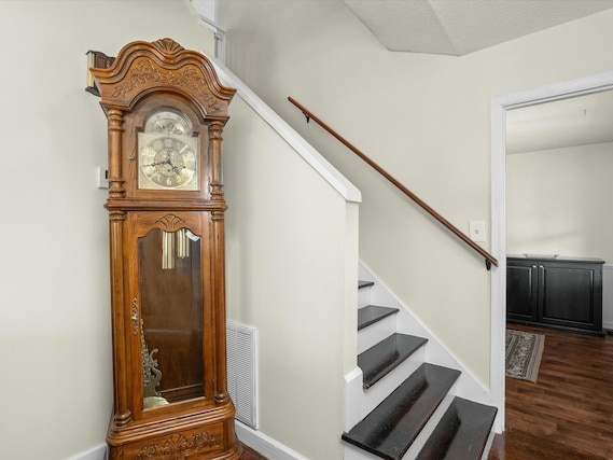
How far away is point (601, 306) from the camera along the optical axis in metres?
4.29

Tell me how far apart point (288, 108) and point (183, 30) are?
3.84ft

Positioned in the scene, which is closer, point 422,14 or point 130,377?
point 130,377

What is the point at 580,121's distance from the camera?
3.86 metres

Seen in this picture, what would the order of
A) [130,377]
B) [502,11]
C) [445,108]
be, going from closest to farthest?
[130,377] → [502,11] → [445,108]

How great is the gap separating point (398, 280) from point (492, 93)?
4.41 feet

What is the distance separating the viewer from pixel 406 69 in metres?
2.46

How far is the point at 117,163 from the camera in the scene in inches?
55.5

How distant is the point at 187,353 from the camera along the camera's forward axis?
5.46 ft

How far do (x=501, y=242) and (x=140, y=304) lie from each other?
204 cm

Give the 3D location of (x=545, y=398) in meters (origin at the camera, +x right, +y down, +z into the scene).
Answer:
(1.78, 1.25, 2.66)

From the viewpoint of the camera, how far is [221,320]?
165cm

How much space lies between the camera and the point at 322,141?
2.92 metres

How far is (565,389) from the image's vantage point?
2.82 metres

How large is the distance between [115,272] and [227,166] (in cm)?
92

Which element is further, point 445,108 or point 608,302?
point 608,302

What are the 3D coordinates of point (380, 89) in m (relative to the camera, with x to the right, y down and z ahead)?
(0.54, -1.03, 2.58)

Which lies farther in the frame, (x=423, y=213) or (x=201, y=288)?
(x=423, y=213)

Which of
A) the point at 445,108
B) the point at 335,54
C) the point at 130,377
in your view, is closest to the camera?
the point at 130,377

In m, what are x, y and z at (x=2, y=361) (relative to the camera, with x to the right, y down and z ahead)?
(-1.35, 0.58, 1.49)

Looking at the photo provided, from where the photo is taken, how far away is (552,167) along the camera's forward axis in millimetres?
5105

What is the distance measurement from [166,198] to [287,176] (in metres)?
0.62

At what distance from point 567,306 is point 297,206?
4382 mm
